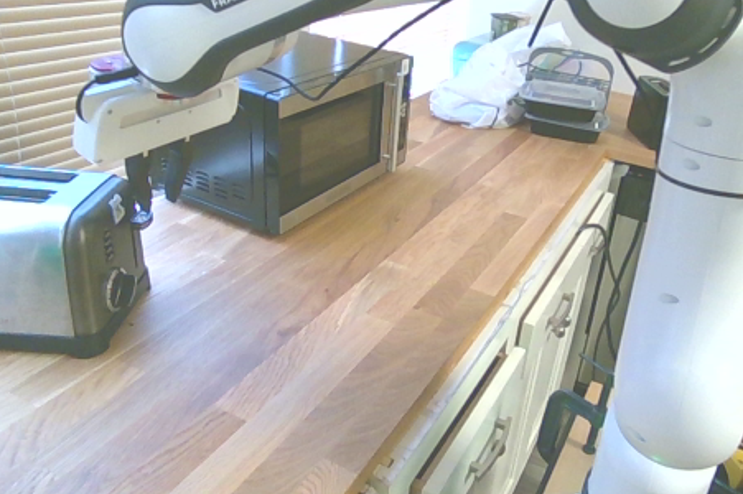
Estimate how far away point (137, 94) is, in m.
0.68
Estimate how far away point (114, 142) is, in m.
0.68
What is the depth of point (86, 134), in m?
0.66
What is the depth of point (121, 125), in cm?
67.7
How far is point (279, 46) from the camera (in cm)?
64.3
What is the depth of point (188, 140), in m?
0.79
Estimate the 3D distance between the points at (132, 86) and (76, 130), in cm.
7.1
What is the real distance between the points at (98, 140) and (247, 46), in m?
0.23
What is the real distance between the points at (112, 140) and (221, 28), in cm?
23.2
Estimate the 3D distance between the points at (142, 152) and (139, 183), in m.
0.05
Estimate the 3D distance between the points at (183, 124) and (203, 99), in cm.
3.8
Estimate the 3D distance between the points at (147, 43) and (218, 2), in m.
0.07
